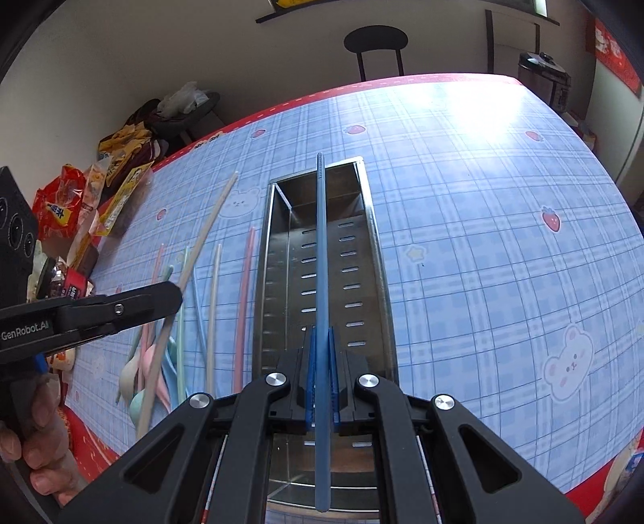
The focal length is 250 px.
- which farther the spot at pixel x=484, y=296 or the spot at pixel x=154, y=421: spot at pixel x=154, y=421
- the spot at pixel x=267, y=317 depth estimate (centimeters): 18.1
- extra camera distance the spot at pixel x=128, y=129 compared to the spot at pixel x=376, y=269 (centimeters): 52.5
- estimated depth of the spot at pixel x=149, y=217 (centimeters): 38.7
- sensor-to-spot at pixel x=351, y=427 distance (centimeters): 6.6
